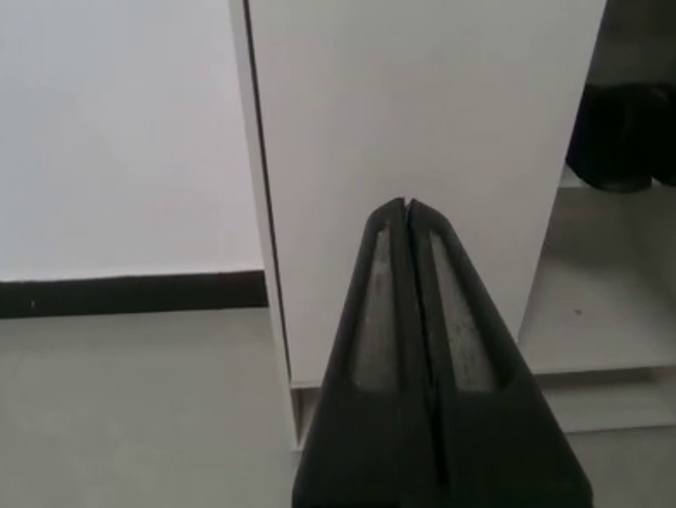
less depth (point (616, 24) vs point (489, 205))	Point (489, 205)
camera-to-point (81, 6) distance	0.597 m
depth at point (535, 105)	0.403 m
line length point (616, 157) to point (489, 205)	0.175 m
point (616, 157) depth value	0.536 m
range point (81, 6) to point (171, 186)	0.232 m
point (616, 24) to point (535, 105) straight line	0.333 m
